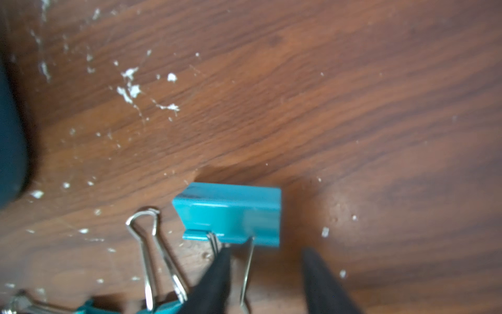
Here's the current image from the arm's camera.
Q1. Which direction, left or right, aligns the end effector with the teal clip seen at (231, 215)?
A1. left

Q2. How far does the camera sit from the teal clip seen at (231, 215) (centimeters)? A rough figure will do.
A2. 9

